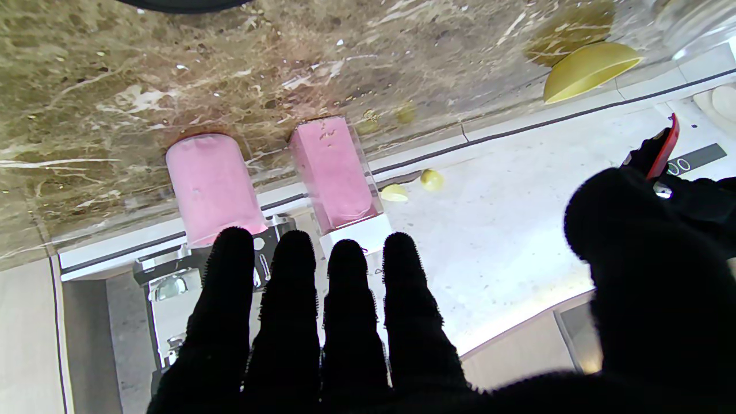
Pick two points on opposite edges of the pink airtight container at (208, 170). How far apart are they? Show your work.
Actual size ~ 5.6 cm
Edges: (177, 197), (249, 178)
Size in the image = sqrt((249 - 177)**2 + (197 - 178)**2) = 74 px
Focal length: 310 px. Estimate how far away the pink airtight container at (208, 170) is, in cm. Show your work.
Distance from the camera = focal length * actual size / size in the image = 310 * 5.6 / 74 = 23.5 cm
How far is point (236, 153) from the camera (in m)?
0.26
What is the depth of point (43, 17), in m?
0.11
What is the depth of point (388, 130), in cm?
40.7
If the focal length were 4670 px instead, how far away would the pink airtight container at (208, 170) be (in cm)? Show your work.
Distance from the camera = focal length * actual size / size in the image = 4670 * 5.6 / 74 = 353.4 cm
